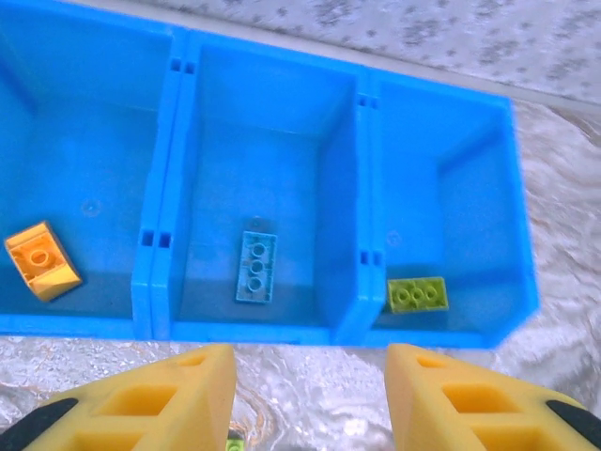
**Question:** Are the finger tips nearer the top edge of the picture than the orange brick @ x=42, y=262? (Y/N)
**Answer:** N

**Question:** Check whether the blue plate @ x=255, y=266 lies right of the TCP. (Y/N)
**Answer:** N

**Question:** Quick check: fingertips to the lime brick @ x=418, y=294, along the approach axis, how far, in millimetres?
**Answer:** ~243mm

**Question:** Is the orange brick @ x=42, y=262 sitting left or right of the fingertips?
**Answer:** left

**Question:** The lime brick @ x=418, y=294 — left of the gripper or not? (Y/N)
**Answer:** N

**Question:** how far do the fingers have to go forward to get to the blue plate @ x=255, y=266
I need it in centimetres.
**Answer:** ~22.7cm

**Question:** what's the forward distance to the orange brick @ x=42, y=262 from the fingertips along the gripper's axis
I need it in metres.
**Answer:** ~0.184m

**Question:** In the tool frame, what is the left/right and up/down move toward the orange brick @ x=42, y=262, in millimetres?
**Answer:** 217mm left, 83mm down

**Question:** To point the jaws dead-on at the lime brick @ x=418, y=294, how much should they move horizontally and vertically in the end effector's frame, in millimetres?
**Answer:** 112mm right, 154mm down

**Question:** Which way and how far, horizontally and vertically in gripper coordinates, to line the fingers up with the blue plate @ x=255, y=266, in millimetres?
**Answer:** 50mm left, 112mm down

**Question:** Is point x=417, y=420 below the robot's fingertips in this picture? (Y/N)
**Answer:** Y

